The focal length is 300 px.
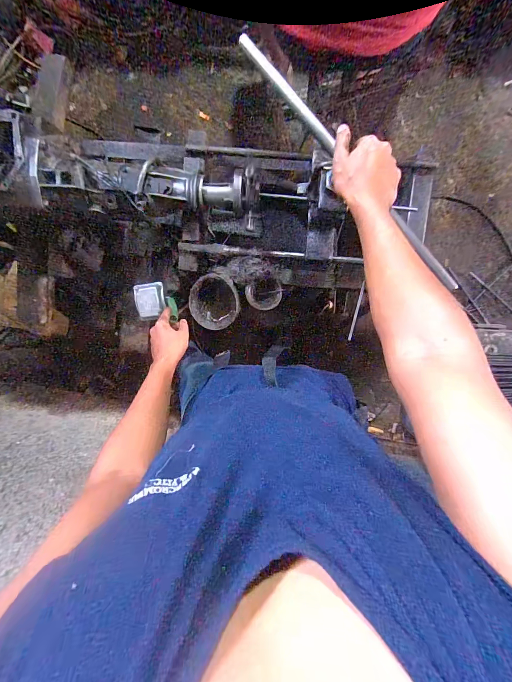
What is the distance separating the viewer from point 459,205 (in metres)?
1.27

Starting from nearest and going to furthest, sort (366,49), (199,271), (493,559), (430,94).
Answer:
1. (493,559)
2. (199,271)
3. (366,49)
4. (430,94)

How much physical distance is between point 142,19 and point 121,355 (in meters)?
1.36

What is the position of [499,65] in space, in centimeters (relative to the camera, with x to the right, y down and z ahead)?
(101.6, -115.2, 126.4)

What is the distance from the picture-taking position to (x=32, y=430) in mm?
1060

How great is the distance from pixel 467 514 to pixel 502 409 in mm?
91

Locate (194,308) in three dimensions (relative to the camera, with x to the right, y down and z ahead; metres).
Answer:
(-0.146, -0.078, 0.715)

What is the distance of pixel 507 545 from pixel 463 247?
143.0cm

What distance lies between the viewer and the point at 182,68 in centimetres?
126.6

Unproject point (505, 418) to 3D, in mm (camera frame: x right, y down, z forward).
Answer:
(197, 61, 239)

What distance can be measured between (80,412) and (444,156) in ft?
5.96

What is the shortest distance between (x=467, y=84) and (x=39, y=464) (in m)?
2.06

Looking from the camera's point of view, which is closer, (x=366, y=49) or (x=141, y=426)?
(x=141, y=426)

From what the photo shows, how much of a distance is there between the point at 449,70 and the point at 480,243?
68.8 centimetres

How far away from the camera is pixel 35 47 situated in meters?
1.26

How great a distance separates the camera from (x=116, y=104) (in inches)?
52.19

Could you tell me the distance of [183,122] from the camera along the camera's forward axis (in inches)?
52.27

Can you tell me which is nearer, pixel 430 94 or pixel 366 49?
pixel 366 49

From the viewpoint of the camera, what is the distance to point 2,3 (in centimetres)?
121.0

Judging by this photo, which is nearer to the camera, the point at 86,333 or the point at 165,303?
the point at 165,303

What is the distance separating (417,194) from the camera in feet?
2.09

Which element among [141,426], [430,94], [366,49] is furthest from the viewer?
[430,94]

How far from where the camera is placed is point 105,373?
52.39 inches
